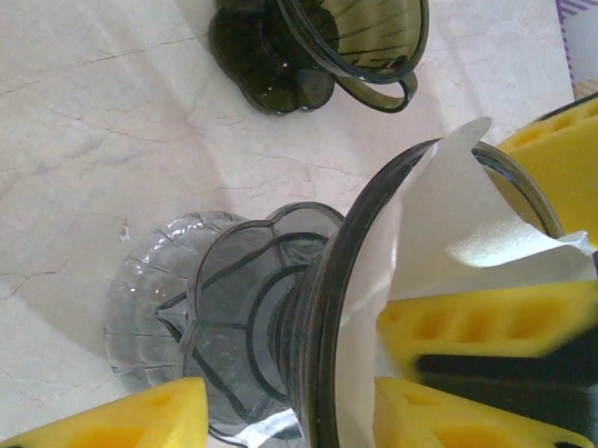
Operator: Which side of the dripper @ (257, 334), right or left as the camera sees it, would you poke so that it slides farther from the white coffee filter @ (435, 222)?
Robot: right
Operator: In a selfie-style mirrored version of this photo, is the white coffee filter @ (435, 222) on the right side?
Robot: no
